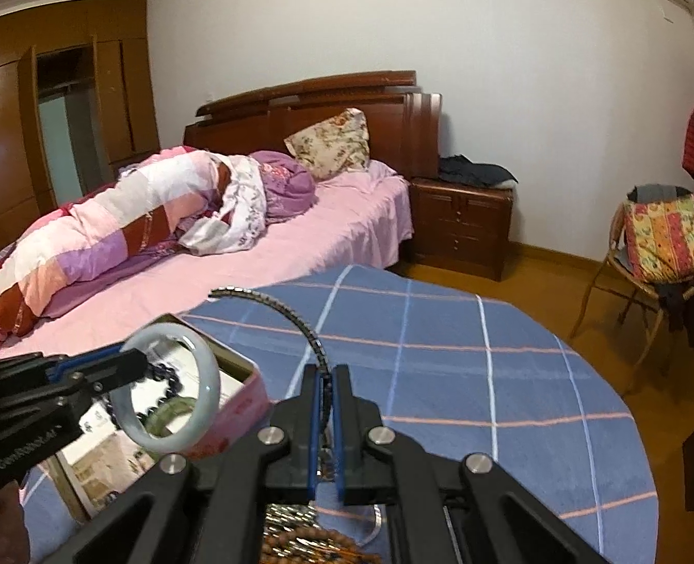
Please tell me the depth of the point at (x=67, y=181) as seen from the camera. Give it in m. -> Around 2.31 m.
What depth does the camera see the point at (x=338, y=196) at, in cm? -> Around 137 cm.
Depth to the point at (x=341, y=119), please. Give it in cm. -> Around 158 cm.
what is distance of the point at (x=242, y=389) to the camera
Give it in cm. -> Around 22 cm.
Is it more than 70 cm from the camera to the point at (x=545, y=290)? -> Yes.
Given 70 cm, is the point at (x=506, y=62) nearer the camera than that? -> No.
